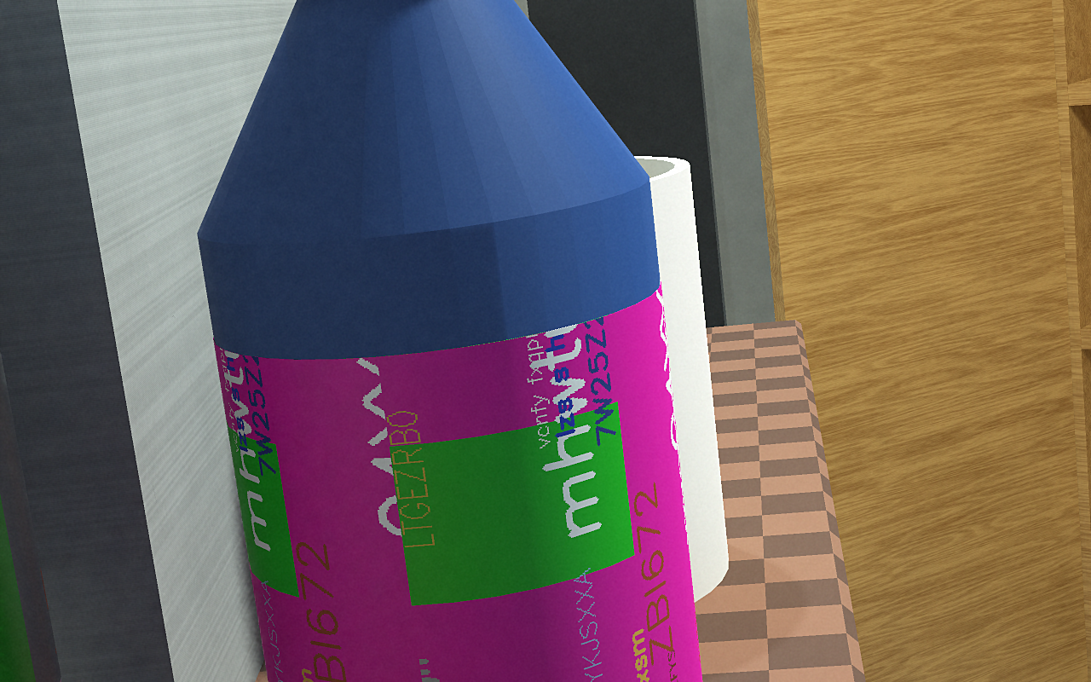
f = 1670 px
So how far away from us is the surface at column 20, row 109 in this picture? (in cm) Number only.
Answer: 24.8
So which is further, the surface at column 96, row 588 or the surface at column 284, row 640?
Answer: surface at column 96, row 588
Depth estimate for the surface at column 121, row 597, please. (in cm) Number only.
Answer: 26.3
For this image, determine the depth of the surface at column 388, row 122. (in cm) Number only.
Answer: 19.8
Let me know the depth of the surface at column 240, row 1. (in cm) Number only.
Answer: 39.4
